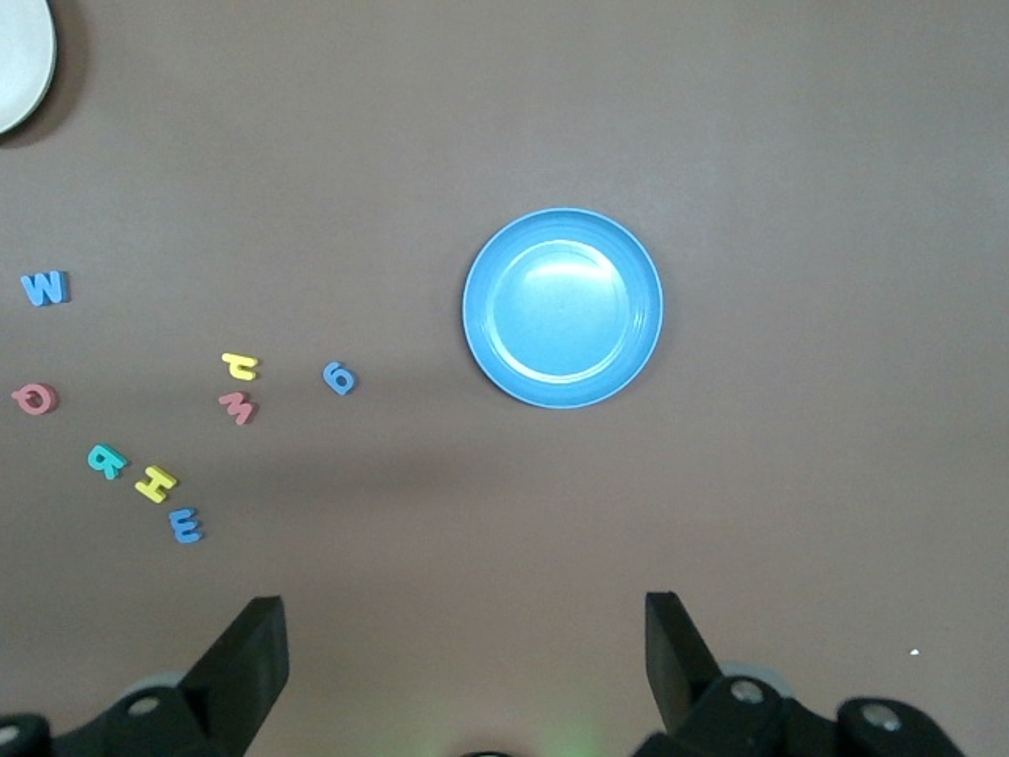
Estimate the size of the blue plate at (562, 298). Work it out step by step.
Real span ≈ 19.7 cm
Opposite edges: (462, 308), (662, 308)
Span in the image = 662 - 462 = 200 px
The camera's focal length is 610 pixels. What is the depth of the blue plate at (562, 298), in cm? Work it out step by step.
Distance from the camera = focal length · real span / span in the image = 610 · 19.7 / 200 = 60.1 cm
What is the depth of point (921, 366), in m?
0.64
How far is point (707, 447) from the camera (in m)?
0.65
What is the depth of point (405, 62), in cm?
58.5
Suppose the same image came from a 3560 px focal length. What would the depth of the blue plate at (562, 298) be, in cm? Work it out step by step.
Distance from the camera = focal length · real span / span in the image = 3560 · 19.7 / 200 = 350.7 cm
